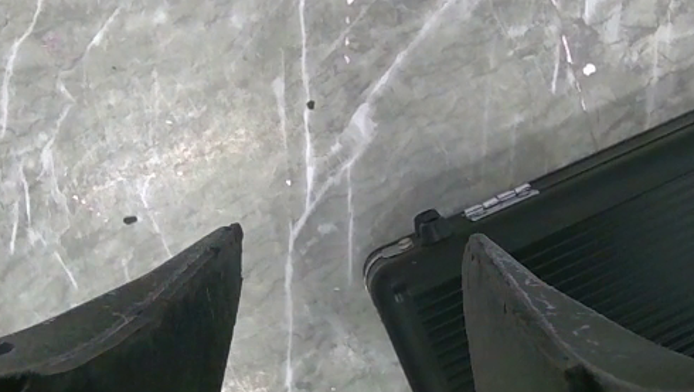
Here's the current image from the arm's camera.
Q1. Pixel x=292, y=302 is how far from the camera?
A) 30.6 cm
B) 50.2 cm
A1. A)

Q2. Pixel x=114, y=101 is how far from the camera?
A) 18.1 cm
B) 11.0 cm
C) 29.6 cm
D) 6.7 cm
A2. C)

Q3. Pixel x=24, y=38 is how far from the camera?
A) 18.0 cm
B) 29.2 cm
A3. B)

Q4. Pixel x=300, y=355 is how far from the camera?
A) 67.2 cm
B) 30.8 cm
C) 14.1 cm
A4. B)

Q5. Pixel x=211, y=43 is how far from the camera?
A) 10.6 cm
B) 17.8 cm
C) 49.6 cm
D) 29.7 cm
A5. D)

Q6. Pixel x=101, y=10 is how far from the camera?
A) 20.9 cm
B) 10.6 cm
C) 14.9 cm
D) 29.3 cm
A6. D)

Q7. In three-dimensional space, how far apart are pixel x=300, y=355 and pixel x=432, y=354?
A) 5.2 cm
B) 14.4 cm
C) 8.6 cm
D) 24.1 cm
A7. C)

